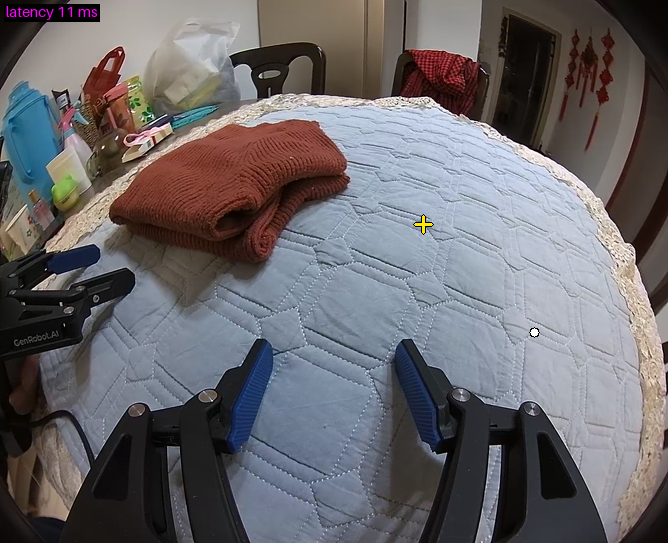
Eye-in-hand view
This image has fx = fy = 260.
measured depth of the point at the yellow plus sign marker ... 18 cm
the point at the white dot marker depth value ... 12 cm
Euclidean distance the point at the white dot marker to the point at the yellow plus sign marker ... 11 cm
